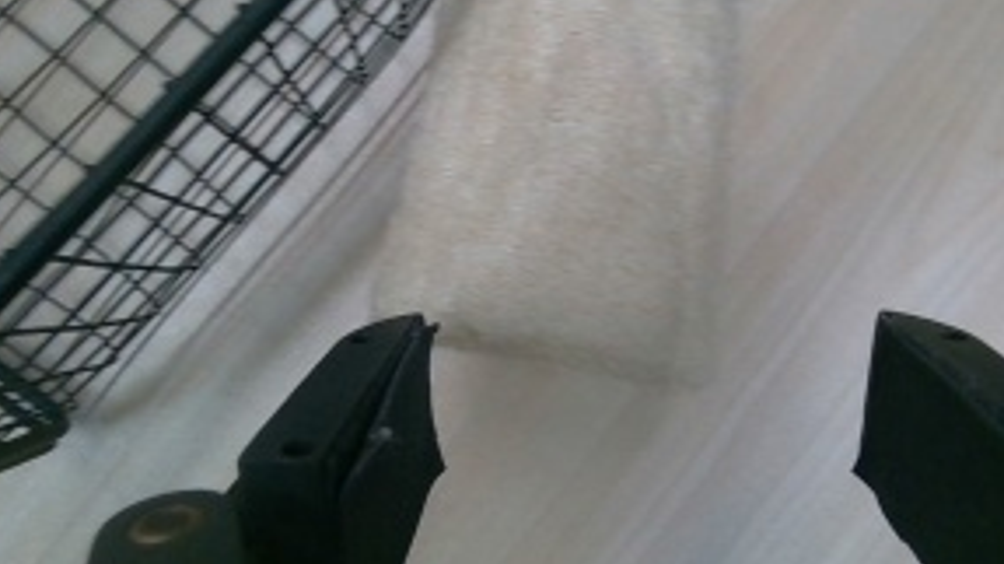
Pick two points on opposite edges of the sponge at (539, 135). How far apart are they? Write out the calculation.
Actual size ≈ 5.3 cm
Opposite edges: (423, 114), (722, 170)
Apparent size = √((722 - 423)² + (170 - 114)²) = 304 px
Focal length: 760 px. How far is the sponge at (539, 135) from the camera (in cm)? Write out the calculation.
Depth = focal length × actual size / apparent size = 760 × 5.3 / 304 = 13.2 cm
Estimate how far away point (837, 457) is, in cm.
20.0
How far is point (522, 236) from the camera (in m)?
0.121
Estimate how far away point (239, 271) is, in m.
0.170
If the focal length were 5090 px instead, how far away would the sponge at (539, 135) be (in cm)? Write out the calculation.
Depth = focal length × actual size / apparent size = 5090 × 5.3 / 304 = 88.7 cm
